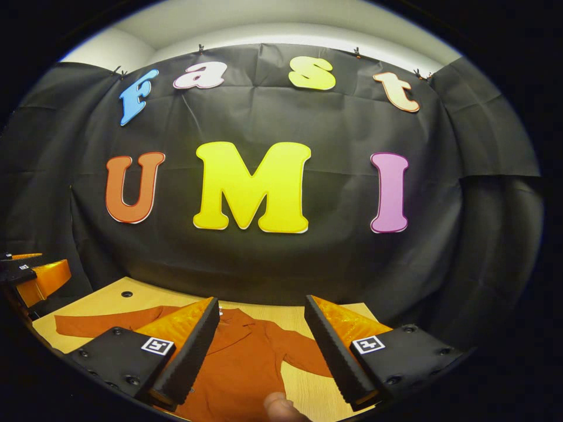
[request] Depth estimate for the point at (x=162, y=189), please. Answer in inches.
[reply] 22.2 in
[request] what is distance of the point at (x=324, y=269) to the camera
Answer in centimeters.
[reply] 61.1 cm
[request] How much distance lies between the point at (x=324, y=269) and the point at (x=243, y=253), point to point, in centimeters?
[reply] 28.4 cm
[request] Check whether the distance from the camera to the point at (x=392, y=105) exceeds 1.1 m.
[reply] nope
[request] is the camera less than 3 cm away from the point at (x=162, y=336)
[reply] nope
